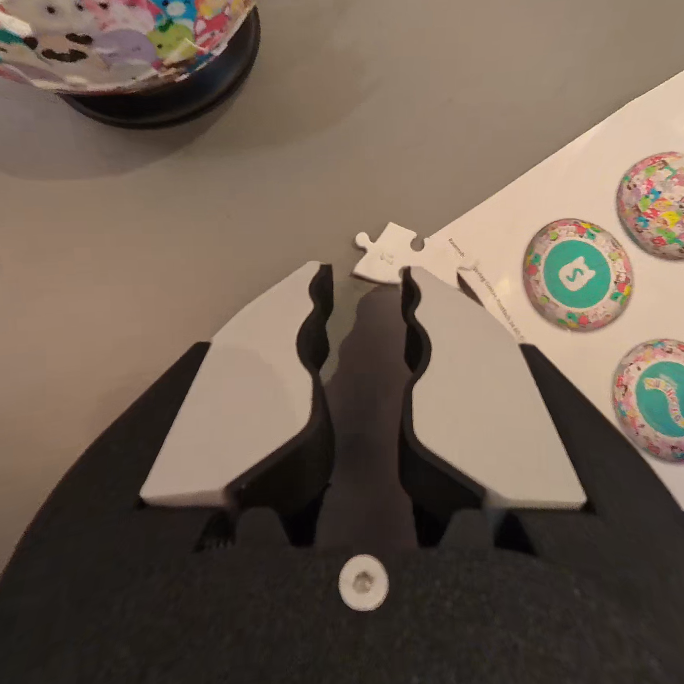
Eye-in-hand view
Am I right that the point at <364, 245> is closer to the camera than the point at <167, 629>, or not?
(A) No
(B) Yes
A
Could you estimate how far the instruction sheet at <668, 265> is from the camera?
(A) 0.152 metres
(B) 0.235 metres
(C) 0.363 metres
A
Camera distance of the point at <292, 279>?
(A) 0.115 metres
(B) 0.249 metres
A
